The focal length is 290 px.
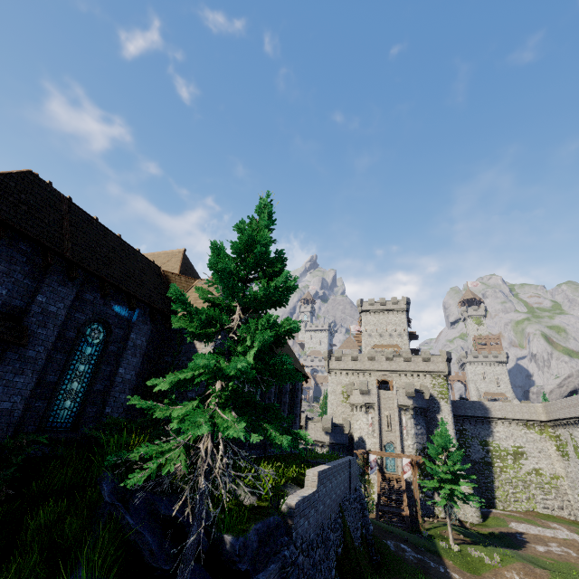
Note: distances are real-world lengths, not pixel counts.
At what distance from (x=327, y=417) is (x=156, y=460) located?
41.5 metres

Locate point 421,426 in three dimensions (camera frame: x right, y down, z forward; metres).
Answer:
(20.05, 20.88, 44.09)

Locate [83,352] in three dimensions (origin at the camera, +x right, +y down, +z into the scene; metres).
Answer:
(-7.59, 2.32, 10.68)

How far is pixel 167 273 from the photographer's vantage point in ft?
55.3

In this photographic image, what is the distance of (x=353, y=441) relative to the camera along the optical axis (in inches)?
1884

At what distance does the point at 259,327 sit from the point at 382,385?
6753 cm

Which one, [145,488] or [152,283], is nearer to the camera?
[145,488]

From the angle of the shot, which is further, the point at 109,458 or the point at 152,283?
the point at 152,283

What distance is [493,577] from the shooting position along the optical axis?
2231cm

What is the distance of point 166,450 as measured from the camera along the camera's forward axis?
5.99 m

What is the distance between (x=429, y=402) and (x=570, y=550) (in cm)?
2012

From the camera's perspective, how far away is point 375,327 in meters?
65.8

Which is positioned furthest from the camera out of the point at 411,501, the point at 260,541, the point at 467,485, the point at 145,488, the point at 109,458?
the point at 411,501

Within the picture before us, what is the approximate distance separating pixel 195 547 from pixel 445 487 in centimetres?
3264

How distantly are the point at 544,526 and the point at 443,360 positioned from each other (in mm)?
22759

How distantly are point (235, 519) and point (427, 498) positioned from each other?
45400 millimetres

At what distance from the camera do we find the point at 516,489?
44938 mm

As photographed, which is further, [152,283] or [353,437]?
[353,437]

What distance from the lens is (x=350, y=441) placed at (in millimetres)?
47688

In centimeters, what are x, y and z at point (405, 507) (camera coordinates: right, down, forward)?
(1247, 2333, 3105)

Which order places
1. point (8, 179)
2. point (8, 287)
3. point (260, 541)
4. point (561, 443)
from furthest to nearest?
point (561, 443) → point (8, 179) → point (8, 287) → point (260, 541)

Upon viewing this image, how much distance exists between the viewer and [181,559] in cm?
548

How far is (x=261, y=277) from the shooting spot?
8625 mm
